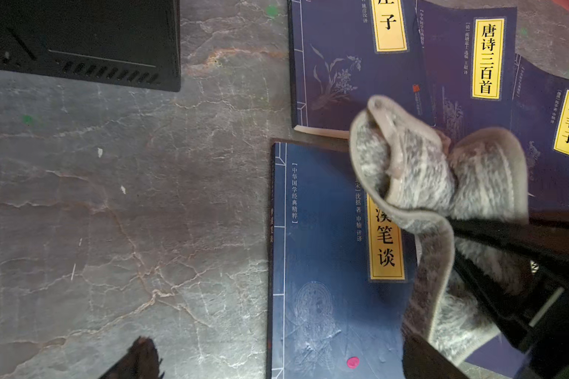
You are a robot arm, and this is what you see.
Which side of the fluffy grey cloth at column 433, row 184 would you tap to send it toward the middle of the picture, right or left?
1) left 2) right
Answer: 2) right
If a grasp were aimed at the exact centre of this view, on which side of the fluffy grey cloth at column 433, row 184 would the gripper close, right or left?
1) right 2) left
Answer: 2) left
